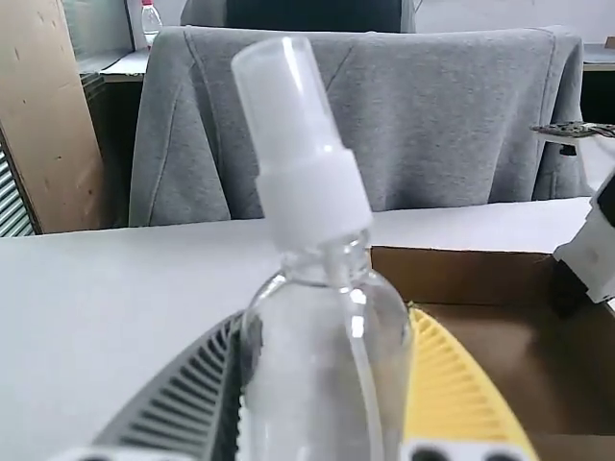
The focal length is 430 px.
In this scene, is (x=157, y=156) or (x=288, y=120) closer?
(x=288, y=120)

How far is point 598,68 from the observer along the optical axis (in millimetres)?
1704

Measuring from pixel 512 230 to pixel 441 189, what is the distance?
0.089 metres

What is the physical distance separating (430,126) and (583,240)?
23.0 centimetres

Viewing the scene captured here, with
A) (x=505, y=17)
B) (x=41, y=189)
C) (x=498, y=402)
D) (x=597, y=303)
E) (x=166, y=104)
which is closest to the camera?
(x=498, y=402)

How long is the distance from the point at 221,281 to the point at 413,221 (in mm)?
222

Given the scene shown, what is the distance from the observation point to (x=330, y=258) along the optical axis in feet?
0.404

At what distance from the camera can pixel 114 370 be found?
0.299 meters

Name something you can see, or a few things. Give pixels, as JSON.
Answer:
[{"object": "clear bottle", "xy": [317, 393]}]

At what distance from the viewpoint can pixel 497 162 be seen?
50.9 cm

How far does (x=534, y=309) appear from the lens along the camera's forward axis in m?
0.335

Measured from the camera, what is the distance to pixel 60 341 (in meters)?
0.323

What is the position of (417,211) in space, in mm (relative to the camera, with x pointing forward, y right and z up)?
(500, 125, 22)

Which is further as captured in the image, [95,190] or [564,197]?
[95,190]

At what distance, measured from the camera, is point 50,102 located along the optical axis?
3.356ft

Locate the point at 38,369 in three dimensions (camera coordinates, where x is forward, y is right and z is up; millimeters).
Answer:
(299, -186, -95)

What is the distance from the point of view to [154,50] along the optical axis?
0.432m

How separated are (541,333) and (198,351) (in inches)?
10.89
